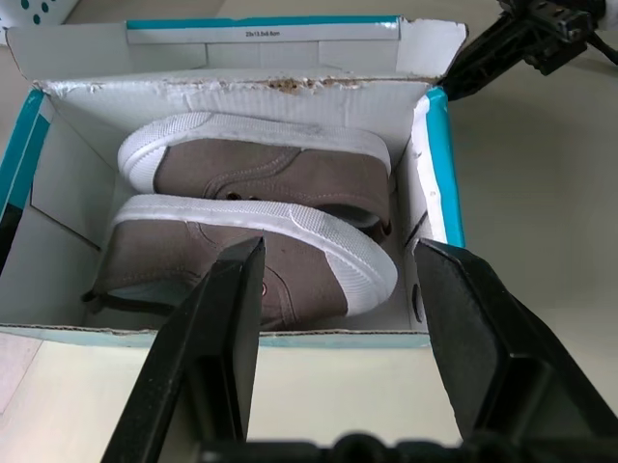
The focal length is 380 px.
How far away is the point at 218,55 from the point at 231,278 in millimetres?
219

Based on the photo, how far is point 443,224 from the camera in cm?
15.4

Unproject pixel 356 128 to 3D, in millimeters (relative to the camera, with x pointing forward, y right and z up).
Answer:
(212, 26, 59)

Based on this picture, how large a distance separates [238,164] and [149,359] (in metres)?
0.149

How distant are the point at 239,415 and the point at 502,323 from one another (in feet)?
0.158

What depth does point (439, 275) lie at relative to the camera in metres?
0.086

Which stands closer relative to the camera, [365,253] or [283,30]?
[365,253]

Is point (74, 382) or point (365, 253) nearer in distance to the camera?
point (365, 253)

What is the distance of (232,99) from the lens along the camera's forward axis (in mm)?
199

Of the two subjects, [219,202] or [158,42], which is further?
[158,42]

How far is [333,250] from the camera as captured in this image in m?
0.172

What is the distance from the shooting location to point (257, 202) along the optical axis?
184 millimetres

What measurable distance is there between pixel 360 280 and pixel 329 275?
14 mm

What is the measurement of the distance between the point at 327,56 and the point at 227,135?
0.303ft

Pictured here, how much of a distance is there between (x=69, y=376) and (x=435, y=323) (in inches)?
9.36

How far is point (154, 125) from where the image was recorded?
0.206 metres

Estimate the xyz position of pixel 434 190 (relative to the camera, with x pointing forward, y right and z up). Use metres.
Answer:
(0.163, 0.053, 0.019)

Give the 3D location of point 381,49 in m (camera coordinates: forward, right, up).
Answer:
(0.238, 0.045, 0.117)

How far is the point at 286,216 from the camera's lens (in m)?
0.177

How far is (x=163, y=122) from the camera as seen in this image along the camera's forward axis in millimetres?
206

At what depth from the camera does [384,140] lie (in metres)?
0.219
